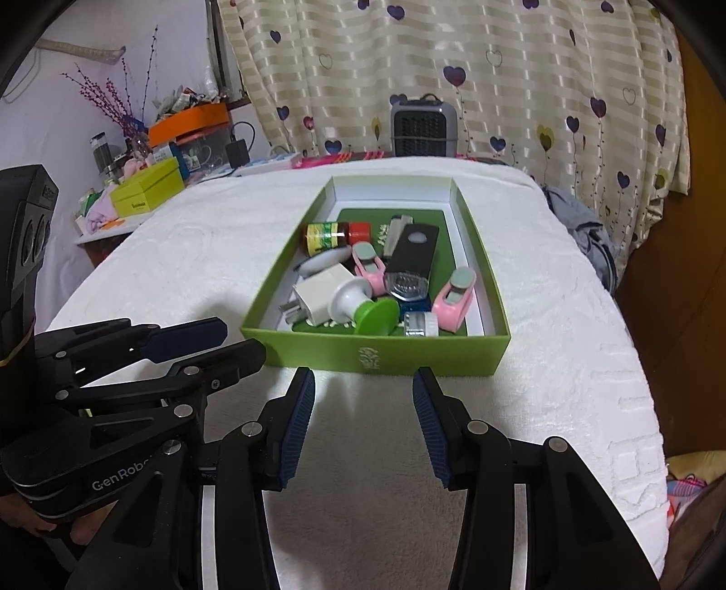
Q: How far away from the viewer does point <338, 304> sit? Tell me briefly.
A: 17.0 cm from the camera.
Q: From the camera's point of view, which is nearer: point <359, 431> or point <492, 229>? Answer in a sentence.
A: Point <359, 431> is closer to the camera.
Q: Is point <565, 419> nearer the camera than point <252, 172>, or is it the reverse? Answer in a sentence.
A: Point <565, 419> is the nearer one.
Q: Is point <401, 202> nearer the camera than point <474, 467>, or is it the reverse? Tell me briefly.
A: Going with point <474, 467>.
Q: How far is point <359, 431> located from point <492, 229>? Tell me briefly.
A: Looks like 24.2 cm.
